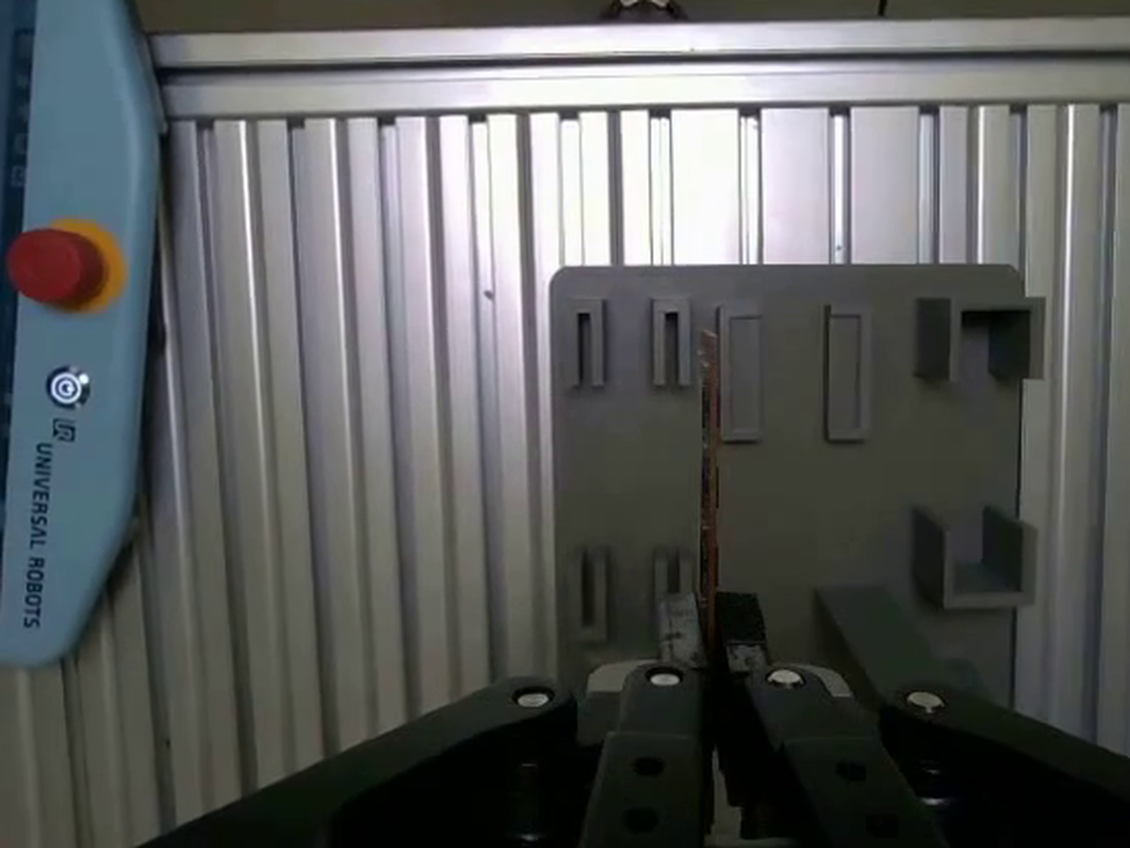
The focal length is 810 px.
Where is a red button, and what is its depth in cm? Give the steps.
Pixel: (56, 267)
Edge pixels: (55, 228), (55, 306)
Size in pixels = 306 − 228 = 78 px
Actual size ≈ 2.9 cm
Distance from the camera = focal length × actual size ÷ size in pixels = 810 × 2.9 ÷ 78 = 30.1 cm
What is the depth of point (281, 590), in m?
0.37
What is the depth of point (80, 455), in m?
0.33
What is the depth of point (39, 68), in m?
0.32
